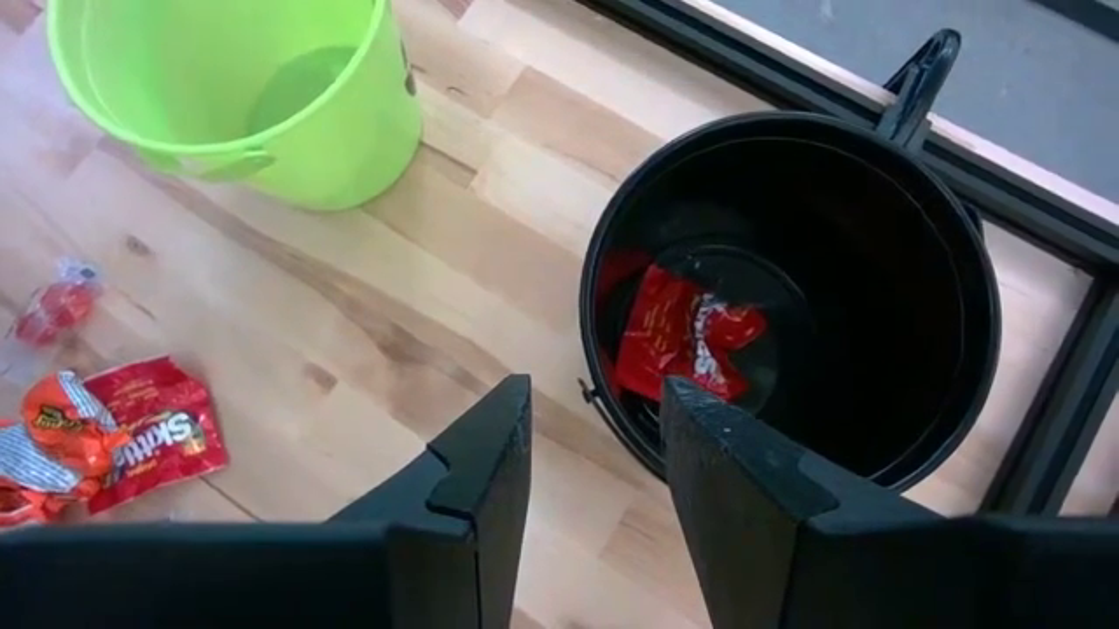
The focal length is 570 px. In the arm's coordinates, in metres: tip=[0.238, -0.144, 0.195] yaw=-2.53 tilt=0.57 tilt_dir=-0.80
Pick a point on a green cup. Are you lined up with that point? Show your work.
Green cup: at (229, 88)
Spot straight below the gripper: (614, 417)
Offset right in the picture ≈ -0.222 m
Offset up in the picture ≈ 0.194 m
Picture right, in the arm's axes = (cos(yaw), sin(yaw)) = (cos(-2.53), sin(-2.53)) = (-0.819, -0.574)
Picture up, in the arm's axes = (-sin(yaw), cos(yaw)) = (0.574, -0.819)
Move = offset right × picture right + offset up × picture up = -0.222 × (-0.819, -0.574) + 0.194 × (0.574, -0.819) = (0.293, -0.031) m
Goal = tip + move = (0.238, -0.144) + (0.293, -0.031) = (0.531, -0.175) m
Distance to move = √(0.293² + (-0.031)²) = 0.295 m
Lined up (within 0.02 m)? 0.295 ≥ 0.02, so no
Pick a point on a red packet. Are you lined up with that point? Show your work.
Red packet: at (674, 341)
Spot straight below the gripper: (614, 417)
Offset right in the picture ≈ 0.030 m
Offset up in the picture ≈ 0.041 m
Picture right, in the arm's axes = (cos(yaw), sin(yaw)) = (cos(-2.53), sin(-2.53)) = (-0.819, -0.574)
Picture up, in the arm's axes = (-sin(yaw), cos(yaw)) = (0.574, -0.819)
Move = offset right × picture right + offset up × picture up = 0.030 × (-0.819, -0.574) + 0.041 × (0.574, -0.819) = (-0.001, -0.051) m
Goal = tip + move = (0.238, -0.144) + (-0.001, -0.051) = (0.237, -0.195) m
Distance to move = √((-0.001)² + (-0.051)²) = 0.051 m
Lined up (within 0.02 m)? 0.051 ≥ 0.02, so no
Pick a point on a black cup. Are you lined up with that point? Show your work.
Black cup: at (946, 278)
Spot straight below the gripper: (614, 417)
Offset right in the picture ≈ 0.127 m
Offset up in the picture ≈ 0.052 m
Picture right, in the arm's axes = (cos(yaw), sin(yaw)) = (cos(-2.53), sin(-2.53)) = (-0.819, -0.574)
Picture up, in the arm's axes = (-sin(yaw), cos(yaw)) = (0.574, -0.819)
Move = offset right × picture right + offset up × picture up = 0.127 × (-0.819, -0.574) + 0.052 × (0.574, -0.819) = (-0.074, -0.115) m
Goal = tip + move = (0.238, -0.144) + (-0.074, -0.115) = (0.164, -0.259) m
Distance to move = √((-0.074)² + (-0.115)²) = 0.137 m
Lined up (within 0.02 m)? 0.137 ≥ 0.02, so no
